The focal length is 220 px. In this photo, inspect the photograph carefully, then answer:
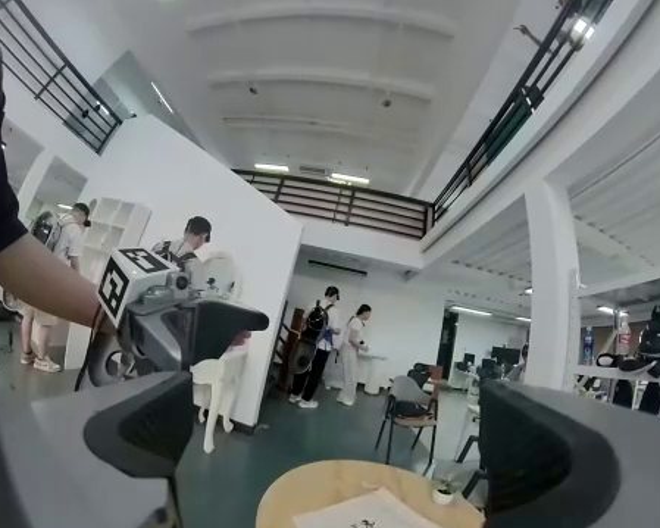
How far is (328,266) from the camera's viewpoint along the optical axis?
4.36 metres

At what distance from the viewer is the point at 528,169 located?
1.29 meters

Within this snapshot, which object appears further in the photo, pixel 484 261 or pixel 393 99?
pixel 393 99

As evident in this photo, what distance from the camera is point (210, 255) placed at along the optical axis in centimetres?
200.1

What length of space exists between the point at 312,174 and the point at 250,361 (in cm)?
605.7

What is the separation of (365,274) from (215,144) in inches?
215.02

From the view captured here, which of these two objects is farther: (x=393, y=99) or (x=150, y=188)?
(x=393, y=99)

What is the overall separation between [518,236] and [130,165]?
506.4cm

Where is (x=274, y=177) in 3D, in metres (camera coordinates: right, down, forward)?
(-1.073, -1.682, 4.128)

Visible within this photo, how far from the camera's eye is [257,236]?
2.11 metres

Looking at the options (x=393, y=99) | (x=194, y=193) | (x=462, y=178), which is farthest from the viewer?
(x=393, y=99)

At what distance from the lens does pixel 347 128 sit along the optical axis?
5120mm

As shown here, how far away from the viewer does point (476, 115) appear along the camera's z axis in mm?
3503

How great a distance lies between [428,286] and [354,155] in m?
4.03

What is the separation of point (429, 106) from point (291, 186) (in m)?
3.37

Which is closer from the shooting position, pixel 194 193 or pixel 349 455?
pixel 349 455

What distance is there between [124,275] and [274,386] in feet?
11.35

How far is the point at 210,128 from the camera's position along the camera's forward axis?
5.05 m

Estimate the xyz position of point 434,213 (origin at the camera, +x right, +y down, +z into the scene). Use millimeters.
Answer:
(1916, -931, 3877)

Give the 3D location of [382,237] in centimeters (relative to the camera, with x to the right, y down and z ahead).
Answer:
(87.2, -44.0, 363.5)

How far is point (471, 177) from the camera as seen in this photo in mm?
2586

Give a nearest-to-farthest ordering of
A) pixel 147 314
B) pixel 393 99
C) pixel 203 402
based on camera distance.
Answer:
pixel 147 314, pixel 203 402, pixel 393 99

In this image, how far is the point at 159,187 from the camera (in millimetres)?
2224
